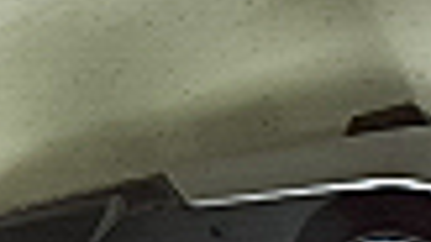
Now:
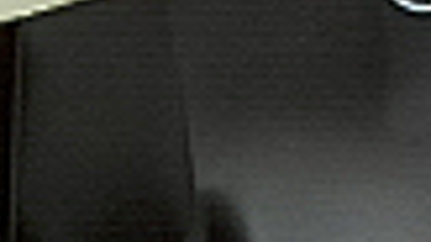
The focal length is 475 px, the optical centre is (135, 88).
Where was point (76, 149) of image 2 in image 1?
out of view
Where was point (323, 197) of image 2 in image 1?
out of view
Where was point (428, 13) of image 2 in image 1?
out of view
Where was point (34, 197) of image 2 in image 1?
out of view
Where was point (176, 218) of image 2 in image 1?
out of view
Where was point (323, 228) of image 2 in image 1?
out of view
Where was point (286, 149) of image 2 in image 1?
out of view
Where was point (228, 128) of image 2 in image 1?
out of view
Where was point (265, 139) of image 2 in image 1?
out of view
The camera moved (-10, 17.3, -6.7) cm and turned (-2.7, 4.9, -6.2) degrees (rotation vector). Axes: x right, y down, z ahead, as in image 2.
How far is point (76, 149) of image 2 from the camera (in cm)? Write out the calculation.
In image 1: out of view, so can't triangulate
Estimated depth ≈ 43.8 cm
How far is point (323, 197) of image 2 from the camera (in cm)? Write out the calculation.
In image 1: out of view, so can't triangulate
Estimated depth ≈ 31.7 cm
